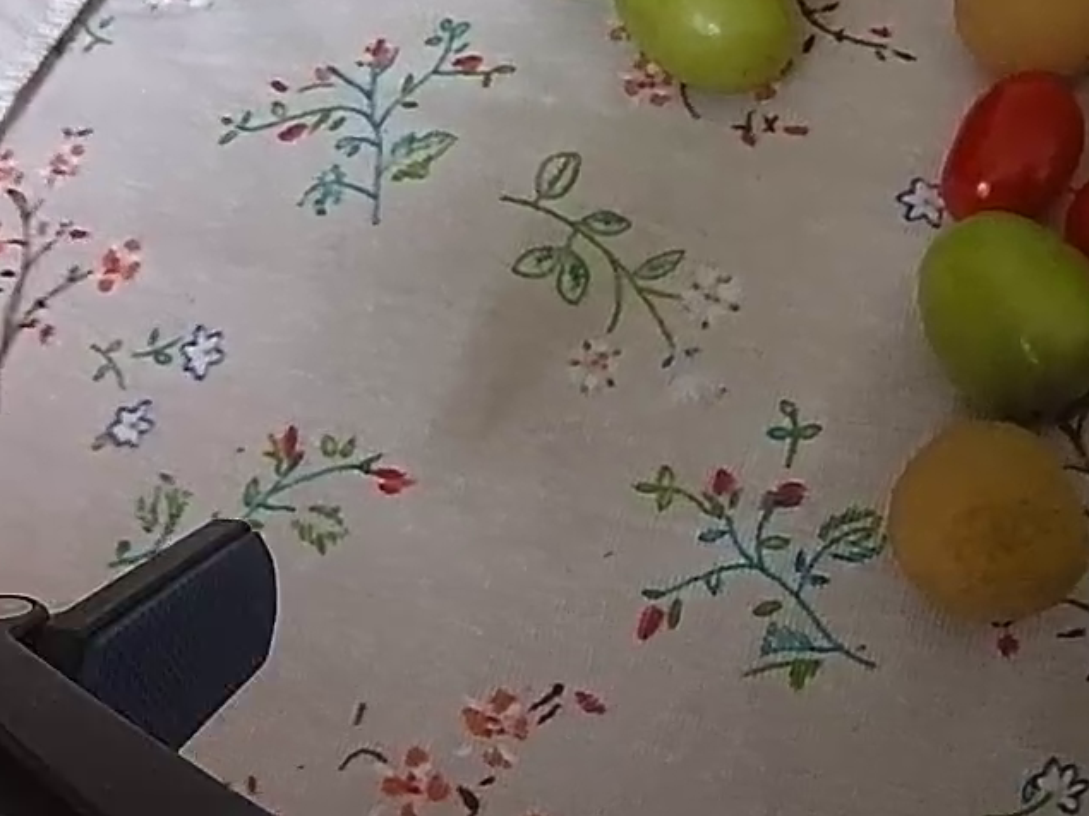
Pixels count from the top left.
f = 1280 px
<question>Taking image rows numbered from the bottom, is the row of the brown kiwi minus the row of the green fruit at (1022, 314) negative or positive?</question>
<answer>negative</answer>
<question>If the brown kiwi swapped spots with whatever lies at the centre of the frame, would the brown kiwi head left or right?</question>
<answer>left</answer>
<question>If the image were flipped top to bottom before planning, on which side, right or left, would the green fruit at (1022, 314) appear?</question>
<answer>right</answer>
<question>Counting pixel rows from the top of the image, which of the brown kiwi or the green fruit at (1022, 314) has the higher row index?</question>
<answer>the brown kiwi</answer>
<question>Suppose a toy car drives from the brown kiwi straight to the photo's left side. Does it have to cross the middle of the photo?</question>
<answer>yes</answer>
